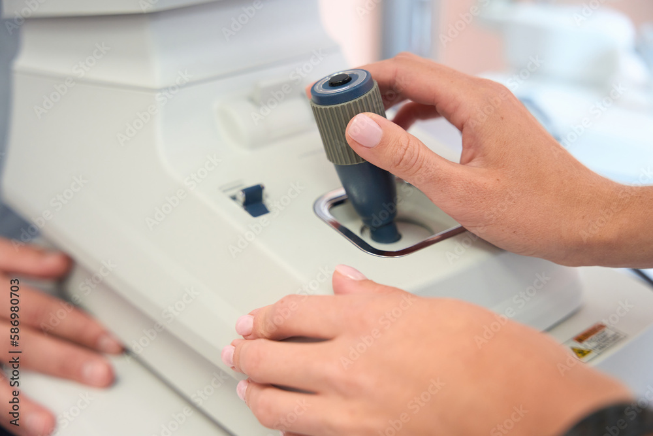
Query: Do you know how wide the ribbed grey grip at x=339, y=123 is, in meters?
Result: Close to 0.04 meters.
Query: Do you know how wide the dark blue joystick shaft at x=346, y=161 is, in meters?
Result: Close to 0.04 meters.
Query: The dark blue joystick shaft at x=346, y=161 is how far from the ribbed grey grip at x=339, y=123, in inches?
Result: About 1 inch.
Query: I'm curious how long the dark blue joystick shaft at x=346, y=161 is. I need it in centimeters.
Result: 9 centimeters end to end.
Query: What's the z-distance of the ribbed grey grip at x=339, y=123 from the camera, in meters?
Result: Maybe 0.39 meters.
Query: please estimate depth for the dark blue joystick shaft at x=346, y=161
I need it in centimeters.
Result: Maybe 41 centimeters.
